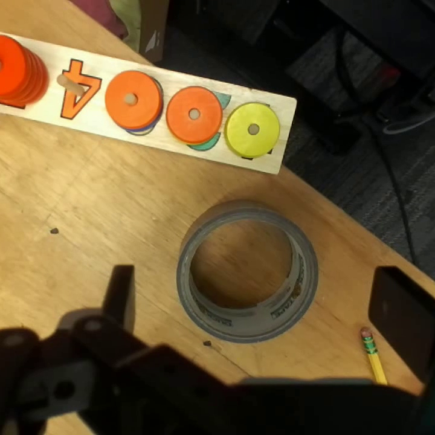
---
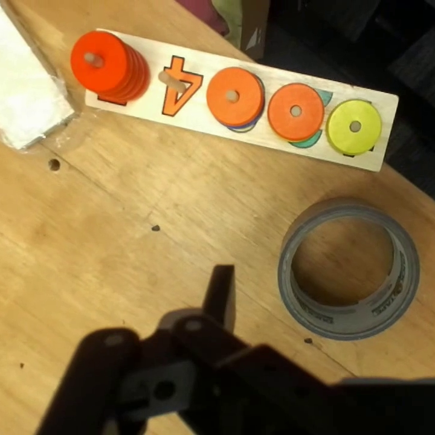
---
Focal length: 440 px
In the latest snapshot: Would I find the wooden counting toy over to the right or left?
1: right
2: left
1
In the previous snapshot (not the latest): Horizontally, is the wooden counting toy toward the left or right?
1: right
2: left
2
